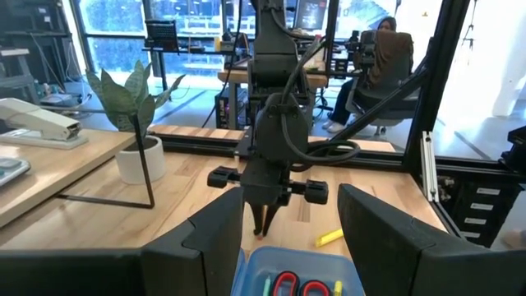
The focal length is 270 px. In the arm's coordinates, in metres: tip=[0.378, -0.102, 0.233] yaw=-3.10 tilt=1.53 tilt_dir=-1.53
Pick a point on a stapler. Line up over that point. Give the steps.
Stapler: pixel (37, 123)
Spot straight below the gripper: below the image
Offset right in the image ≈ -0.321 m
Offset up in the image ≈ 0.254 m
Image right, in the arm's axes = (cos(yaw), sin(yaw)) = (cos(-3.10), sin(-3.10)) = (-0.999, -0.042)
Image up, in the arm's axes = (-sin(yaw), cos(yaw)) = (0.042, -0.999)
Move = offset right * image right + offset up * image up = -0.321 * (-0.999, -0.042) + 0.254 * (0.042, -0.999) = (0.331, -0.240) m
Target = tip + move = (0.378, -0.102) + (0.331, -0.240) = (0.709, -0.342) m
Distance to move = sqrt(0.331^2 + (-0.240)^2) = 0.409 m
Lined up before the move (within 0.02 m)? 0.409 >= 0.02, so no
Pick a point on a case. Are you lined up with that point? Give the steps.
Case: pixel (306, 264)
Spot straight below the gripper: below the image
Offset right in the image ≈ 0.056 m
Offset up in the image ≈ 0.175 m
Image right, in the arm's axes = (cos(yaw), sin(yaw)) = (cos(-3.10), sin(-3.10)) = (-0.999, -0.042)
Image up, in the arm's axes = (-sin(yaw), cos(yaw)) = (0.042, -0.999)
Move = offset right * image right + offset up * image up = 0.056 * (-0.999, -0.042) + 0.175 * (0.042, -0.999) = (-0.049, -0.177) m
Target = tip + move = (0.378, -0.102) + (-0.049, -0.177) = (0.329, -0.279) m
Distance to move = sqrt((-0.049)^2 + (-0.177)^2) = 0.184 m
Lined up (within 0.02 m)? 0.184 >= 0.02, so no
